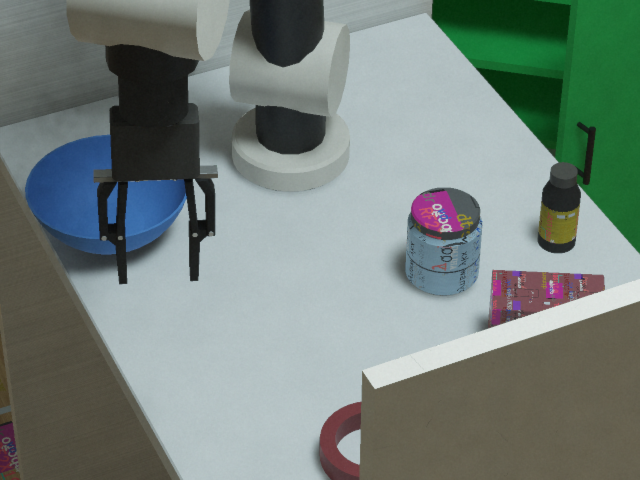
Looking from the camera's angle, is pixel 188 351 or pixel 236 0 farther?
pixel 236 0

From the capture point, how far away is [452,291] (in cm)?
223.5

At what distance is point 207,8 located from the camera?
1.732m

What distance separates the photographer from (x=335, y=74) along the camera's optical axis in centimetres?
231.1

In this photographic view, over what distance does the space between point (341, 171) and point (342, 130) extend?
0.050 metres

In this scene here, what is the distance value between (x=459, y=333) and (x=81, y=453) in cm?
87.0

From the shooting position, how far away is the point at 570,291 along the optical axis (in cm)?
213.8

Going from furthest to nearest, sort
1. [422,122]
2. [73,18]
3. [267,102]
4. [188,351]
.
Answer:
1. [422,122]
2. [267,102]
3. [188,351]
4. [73,18]

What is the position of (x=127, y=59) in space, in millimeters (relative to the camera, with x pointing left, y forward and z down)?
(166, 1759, -156)

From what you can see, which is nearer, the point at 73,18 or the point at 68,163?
the point at 73,18

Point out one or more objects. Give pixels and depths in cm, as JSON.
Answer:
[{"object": "bottle", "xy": [559, 209], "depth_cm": 225.7}]

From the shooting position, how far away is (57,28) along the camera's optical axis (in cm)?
242.3

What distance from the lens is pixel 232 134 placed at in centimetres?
240.9

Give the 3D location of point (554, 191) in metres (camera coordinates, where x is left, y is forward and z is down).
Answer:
(-0.259, 2.250, -0.054)

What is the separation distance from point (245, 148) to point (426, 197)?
0.267 m

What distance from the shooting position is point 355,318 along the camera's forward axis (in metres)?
2.217

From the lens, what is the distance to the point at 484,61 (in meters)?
3.445

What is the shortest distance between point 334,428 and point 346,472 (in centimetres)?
6.1
